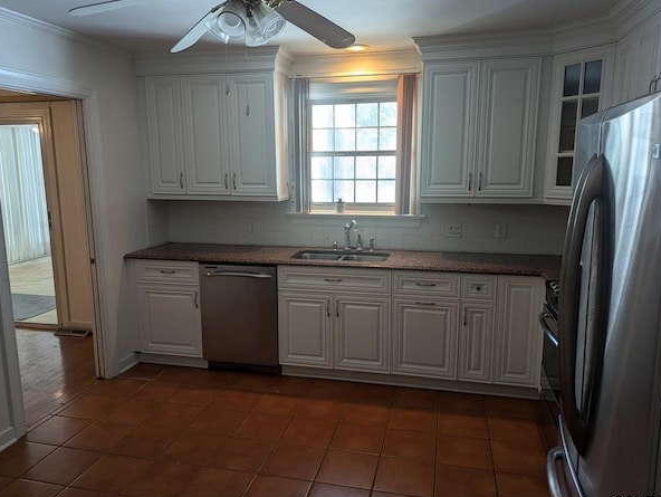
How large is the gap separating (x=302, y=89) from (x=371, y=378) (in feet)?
7.61

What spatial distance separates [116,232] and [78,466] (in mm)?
1698

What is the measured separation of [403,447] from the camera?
8.82ft

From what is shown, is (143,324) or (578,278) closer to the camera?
(578,278)

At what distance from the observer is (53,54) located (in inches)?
119

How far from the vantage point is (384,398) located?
129 inches

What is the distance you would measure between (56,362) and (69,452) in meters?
1.48

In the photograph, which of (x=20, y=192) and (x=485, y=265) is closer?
(x=485, y=265)

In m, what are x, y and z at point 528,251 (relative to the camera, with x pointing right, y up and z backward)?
(1.51, -0.03, -3.64)

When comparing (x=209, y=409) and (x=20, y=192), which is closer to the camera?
(x=209, y=409)

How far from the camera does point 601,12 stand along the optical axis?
275 centimetres

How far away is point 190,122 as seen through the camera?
12.3 ft

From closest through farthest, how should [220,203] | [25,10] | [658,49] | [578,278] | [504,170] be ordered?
[578,278] → [658,49] → [25,10] → [504,170] → [220,203]

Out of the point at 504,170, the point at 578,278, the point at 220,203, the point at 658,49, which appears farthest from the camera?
the point at 220,203

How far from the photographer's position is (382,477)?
2.43m

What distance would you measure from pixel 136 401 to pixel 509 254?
2894mm

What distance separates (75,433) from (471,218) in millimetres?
3064

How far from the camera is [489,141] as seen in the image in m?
3.32

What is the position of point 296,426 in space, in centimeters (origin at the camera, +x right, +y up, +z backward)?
(-21, -109, -292)

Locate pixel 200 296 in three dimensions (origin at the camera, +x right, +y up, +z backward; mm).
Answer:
(-989, -366, -3646)

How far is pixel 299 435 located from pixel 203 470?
1.92ft

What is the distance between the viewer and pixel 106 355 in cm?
357

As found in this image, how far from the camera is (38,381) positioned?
356 cm
